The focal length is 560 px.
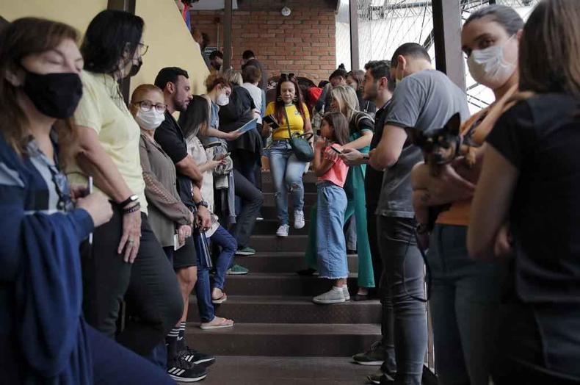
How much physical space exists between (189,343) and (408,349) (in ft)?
6.01

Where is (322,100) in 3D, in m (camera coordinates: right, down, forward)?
(0.43, -1.20, 7.30)

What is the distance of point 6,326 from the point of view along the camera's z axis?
50.2 inches

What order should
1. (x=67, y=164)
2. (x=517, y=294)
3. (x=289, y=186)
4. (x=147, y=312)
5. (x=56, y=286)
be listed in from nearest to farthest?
(x=517, y=294)
(x=56, y=286)
(x=67, y=164)
(x=147, y=312)
(x=289, y=186)

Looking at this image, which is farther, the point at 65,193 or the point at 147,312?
the point at 147,312

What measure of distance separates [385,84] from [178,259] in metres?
1.56

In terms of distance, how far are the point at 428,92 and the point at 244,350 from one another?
7.49ft

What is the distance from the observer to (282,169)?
5.25 m

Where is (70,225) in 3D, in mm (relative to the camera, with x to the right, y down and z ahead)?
(-549, 82, 1397)

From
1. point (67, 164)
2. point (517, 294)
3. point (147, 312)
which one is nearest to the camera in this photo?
point (517, 294)

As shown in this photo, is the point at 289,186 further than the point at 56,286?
Yes

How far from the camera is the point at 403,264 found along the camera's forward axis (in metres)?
2.36

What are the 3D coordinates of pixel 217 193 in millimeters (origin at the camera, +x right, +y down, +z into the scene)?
(-578, 9, 4473)

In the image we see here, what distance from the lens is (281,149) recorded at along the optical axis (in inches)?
209

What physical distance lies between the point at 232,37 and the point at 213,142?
25.6ft

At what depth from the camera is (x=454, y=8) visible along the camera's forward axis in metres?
2.79

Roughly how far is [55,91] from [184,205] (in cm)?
160

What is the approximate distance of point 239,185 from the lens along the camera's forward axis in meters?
4.67

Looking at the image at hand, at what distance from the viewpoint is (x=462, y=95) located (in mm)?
2387

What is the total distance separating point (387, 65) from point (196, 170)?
4.25 feet

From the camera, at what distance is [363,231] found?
4070 millimetres

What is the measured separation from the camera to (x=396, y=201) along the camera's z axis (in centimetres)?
243

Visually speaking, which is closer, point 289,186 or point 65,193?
point 65,193
